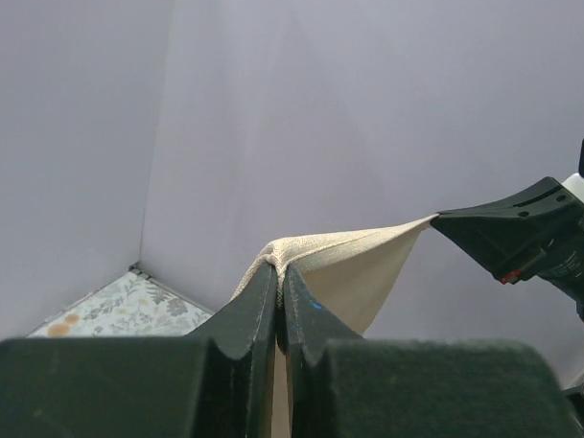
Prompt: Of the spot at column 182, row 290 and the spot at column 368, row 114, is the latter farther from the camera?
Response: Nope.

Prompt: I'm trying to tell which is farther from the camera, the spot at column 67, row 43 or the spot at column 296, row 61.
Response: The spot at column 296, row 61.

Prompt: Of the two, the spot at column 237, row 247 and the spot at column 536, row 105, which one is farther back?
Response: The spot at column 237, row 247.

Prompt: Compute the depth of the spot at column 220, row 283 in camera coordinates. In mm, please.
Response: 971 mm.

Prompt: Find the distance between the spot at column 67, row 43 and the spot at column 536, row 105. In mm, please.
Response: 774 mm.

